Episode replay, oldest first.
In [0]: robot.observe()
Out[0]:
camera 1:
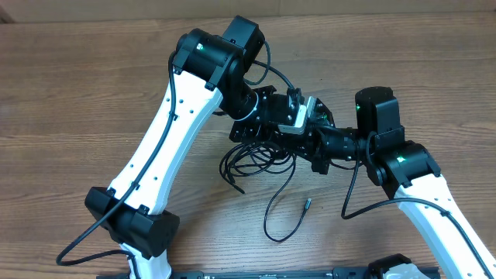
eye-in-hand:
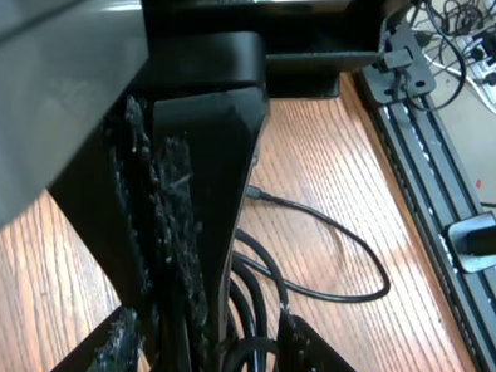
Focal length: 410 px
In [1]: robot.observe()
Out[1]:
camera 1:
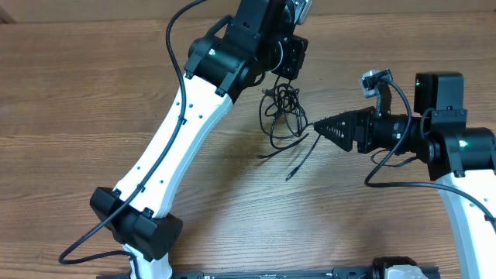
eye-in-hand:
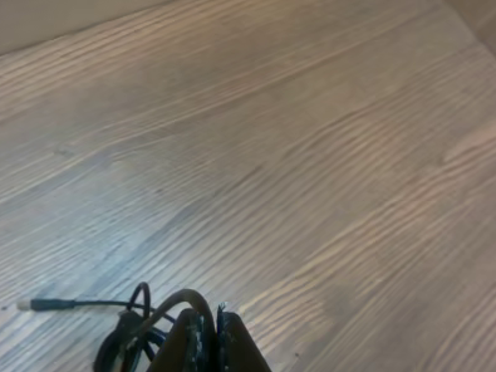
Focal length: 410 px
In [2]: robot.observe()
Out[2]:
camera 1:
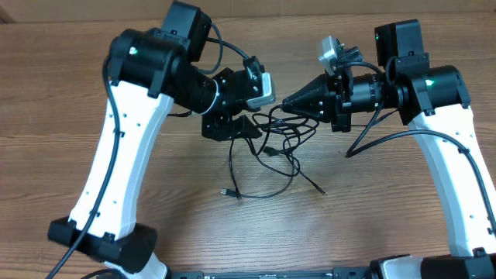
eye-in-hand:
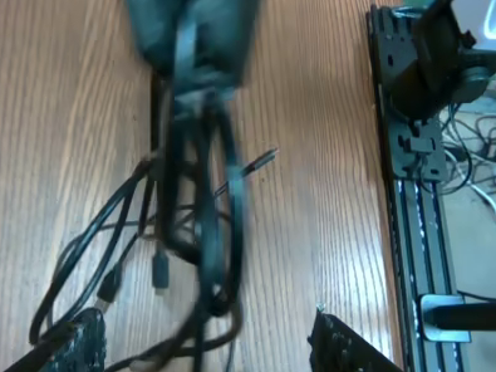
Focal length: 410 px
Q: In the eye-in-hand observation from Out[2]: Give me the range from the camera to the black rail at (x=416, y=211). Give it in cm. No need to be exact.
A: 47 centimetres
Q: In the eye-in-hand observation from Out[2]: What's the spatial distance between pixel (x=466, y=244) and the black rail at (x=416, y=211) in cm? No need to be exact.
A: 120 centimetres
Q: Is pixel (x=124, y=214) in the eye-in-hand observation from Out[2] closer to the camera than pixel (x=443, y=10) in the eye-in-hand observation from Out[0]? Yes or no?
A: yes
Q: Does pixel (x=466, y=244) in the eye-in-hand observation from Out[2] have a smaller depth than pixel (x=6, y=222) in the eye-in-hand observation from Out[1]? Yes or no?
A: no
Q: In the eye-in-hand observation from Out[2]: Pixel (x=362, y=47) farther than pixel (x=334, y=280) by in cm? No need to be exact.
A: 11 centimetres
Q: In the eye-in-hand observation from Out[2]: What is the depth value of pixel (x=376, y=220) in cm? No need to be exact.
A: 48 centimetres
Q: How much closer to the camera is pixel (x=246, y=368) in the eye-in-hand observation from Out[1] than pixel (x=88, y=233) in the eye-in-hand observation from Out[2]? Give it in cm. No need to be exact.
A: 34 centimetres
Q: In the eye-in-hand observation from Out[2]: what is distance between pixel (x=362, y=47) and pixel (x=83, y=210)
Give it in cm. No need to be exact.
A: 41 centimetres
